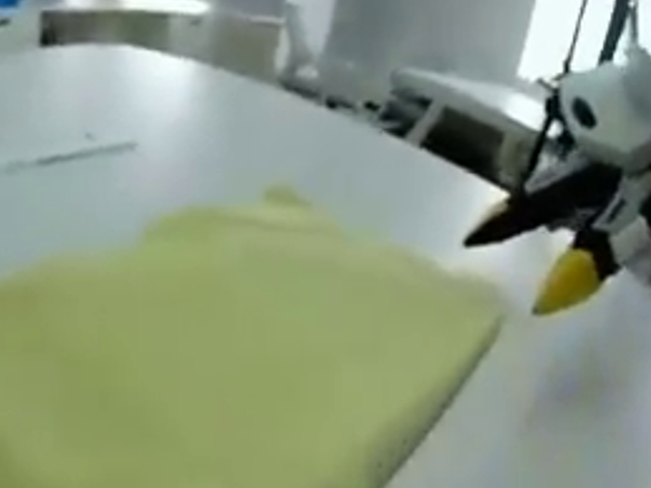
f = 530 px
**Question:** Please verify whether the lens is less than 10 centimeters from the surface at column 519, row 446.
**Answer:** Nope.

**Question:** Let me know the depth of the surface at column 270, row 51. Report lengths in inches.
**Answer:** 134.8

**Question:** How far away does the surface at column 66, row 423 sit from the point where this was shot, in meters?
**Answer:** 0.190

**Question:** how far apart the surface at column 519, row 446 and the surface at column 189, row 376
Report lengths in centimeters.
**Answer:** 18.8

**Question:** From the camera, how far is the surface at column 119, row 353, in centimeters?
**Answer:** 23.5

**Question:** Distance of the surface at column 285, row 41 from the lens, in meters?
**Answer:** 3.499

